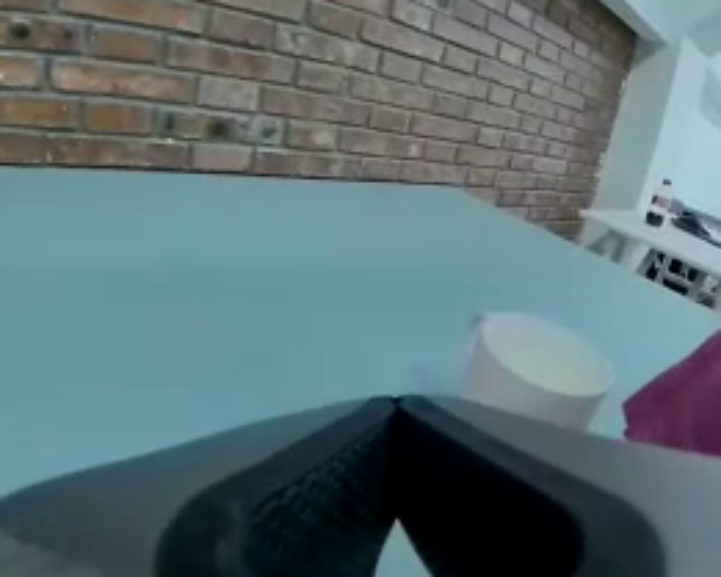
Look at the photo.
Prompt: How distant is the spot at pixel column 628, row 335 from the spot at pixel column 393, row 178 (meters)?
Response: 0.617m.

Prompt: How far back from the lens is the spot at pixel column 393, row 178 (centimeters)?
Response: 93.2cm.

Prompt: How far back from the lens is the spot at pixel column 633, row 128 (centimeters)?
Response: 131.8cm.

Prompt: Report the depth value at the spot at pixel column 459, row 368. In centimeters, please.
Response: 36.5cm.

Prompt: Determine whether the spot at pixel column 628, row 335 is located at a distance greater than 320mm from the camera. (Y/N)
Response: Y.

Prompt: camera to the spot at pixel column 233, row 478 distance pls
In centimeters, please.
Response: 7.3cm.

